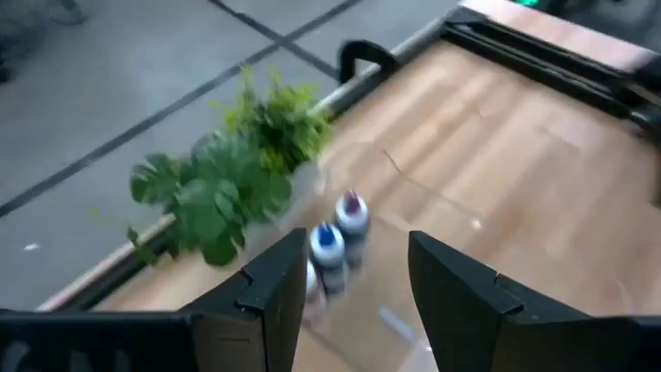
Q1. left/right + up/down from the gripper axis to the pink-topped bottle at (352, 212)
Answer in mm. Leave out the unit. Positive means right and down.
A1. (6, 63)

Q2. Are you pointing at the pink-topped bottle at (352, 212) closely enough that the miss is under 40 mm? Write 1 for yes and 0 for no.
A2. 0

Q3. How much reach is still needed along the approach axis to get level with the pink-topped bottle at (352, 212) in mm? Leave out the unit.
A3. 171

